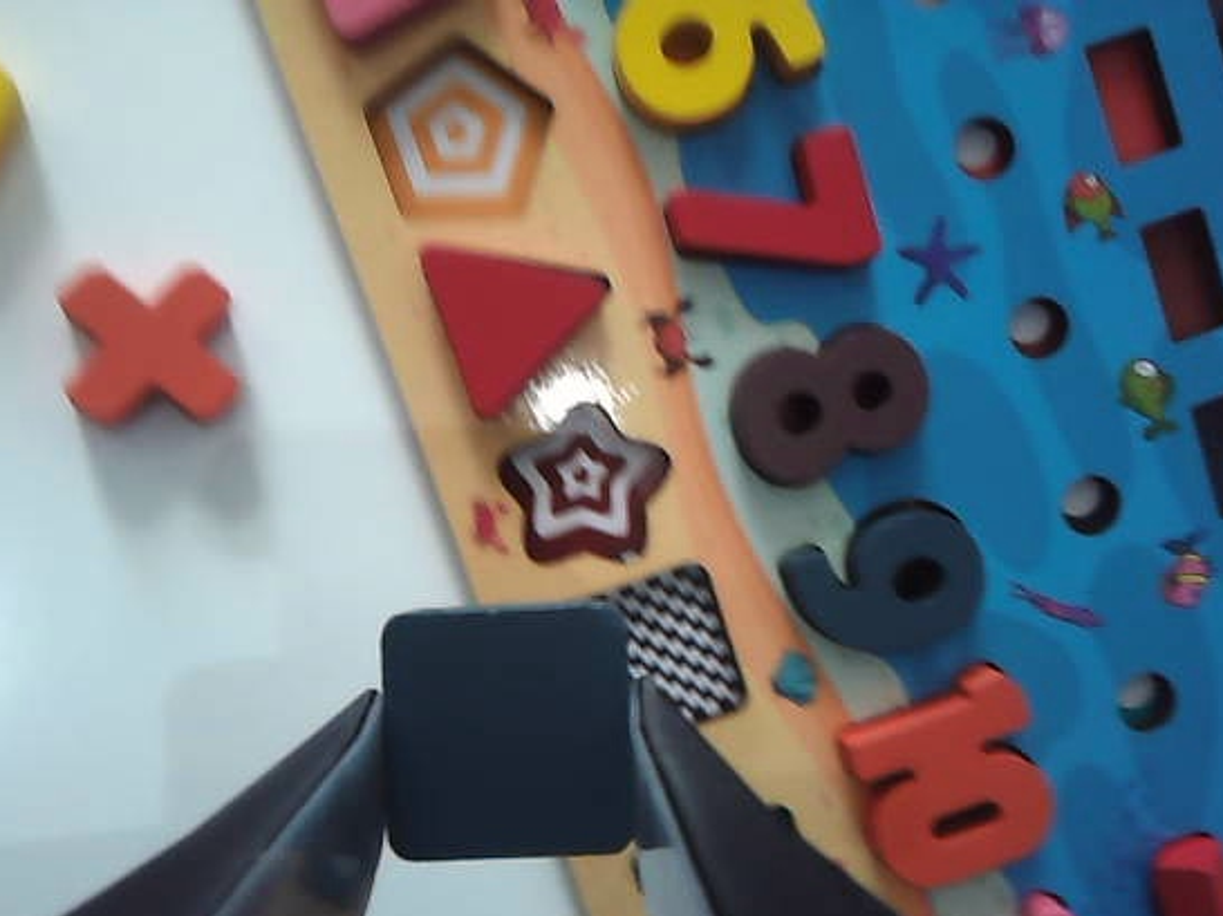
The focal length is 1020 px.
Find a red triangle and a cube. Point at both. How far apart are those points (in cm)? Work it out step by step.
Red triangle: pixel (505, 321), depth ≈ 19.1 cm
Cube: pixel (507, 731), depth ≈ 12.6 cm
Difference across the image ≈ 6.5 cm
Depth difference = 19.1 - 12.6 = 6.5 cm
Distance = sqrt(difference across the image^2 + depth difference^2) = sqrt(6.5^2 + 6.5^2) = 9.2 cm
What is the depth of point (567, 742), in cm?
12.6
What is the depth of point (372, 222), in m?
0.195
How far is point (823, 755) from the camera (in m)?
0.213
